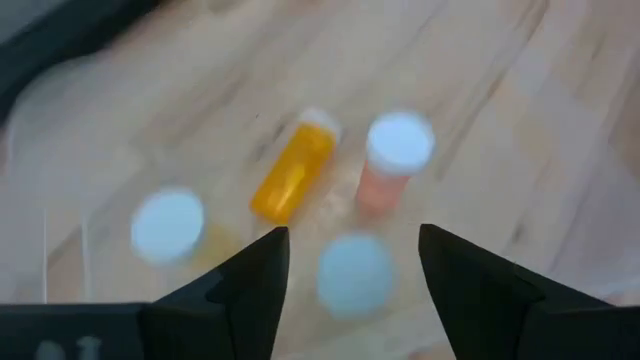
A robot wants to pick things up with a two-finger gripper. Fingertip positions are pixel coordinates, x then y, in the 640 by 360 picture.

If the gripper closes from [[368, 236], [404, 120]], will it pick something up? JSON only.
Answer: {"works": true}

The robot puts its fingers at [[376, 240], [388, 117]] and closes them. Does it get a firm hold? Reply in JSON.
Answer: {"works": true}

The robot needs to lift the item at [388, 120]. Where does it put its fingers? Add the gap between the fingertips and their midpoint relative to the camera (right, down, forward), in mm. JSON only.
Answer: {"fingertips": [[340, 153], [432, 195]], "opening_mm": 48, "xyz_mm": [30, -5, 157]}

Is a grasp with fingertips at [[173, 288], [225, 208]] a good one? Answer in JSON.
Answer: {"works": true}

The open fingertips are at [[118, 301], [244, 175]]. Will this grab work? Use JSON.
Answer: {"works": true}

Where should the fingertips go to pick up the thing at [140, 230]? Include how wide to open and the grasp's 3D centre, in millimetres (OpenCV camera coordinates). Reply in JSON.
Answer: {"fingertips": [[160, 296], [230, 199]], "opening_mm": 49, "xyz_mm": [-55, 27, 142]}

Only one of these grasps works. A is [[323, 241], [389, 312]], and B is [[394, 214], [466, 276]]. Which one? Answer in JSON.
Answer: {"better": "A", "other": "misses"}

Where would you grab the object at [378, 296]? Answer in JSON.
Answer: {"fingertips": [[305, 249], [390, 322]]}

